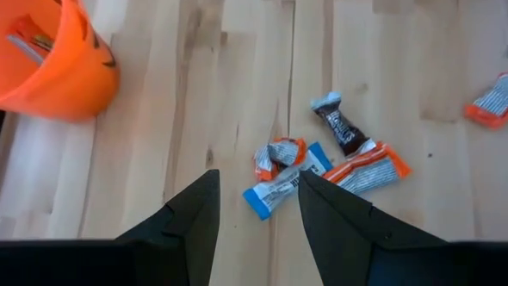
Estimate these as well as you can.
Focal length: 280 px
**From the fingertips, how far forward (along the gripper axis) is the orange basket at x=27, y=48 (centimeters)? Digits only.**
21.6

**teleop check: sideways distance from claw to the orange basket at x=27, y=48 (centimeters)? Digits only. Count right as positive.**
-23.7

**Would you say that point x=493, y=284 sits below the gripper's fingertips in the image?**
yes

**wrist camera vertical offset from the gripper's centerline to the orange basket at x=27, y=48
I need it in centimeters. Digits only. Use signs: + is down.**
-4.0

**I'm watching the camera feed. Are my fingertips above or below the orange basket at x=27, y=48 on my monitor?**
below

